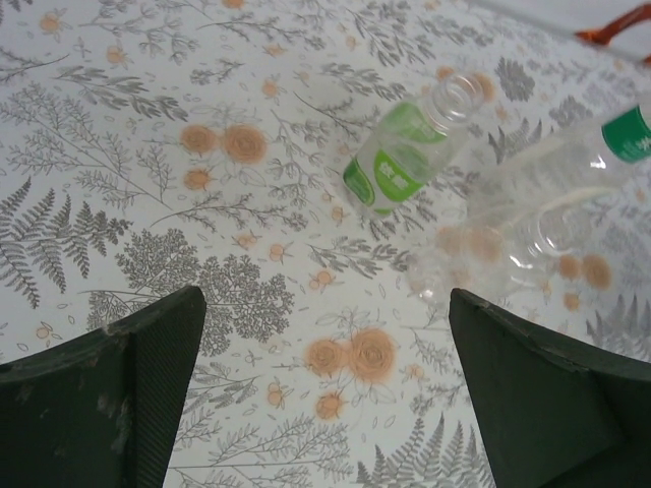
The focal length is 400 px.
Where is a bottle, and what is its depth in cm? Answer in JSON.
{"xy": [421, 134], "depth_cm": 26.4}
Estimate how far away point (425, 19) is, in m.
0.476
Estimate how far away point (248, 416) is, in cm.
30.7
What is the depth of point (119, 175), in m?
0.328
